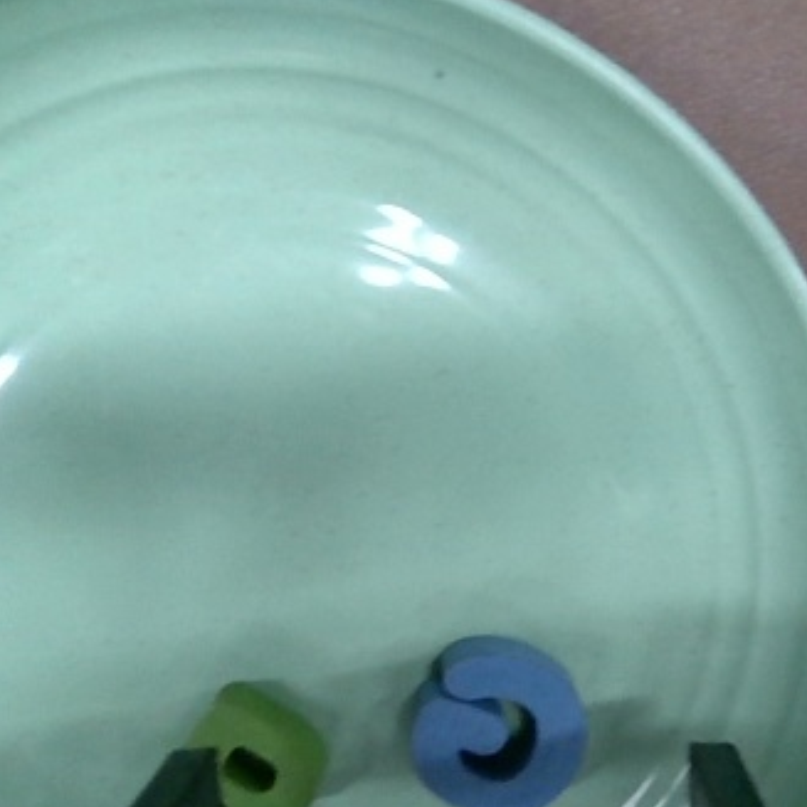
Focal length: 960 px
**Could a parallel gripper set to 2 inches close around the blue letter at pixel (499,731)?**
yes

**Let me know the depth of the blue letter at pixel (499,731). Reply in plain English.**
That's 6.6 inches.

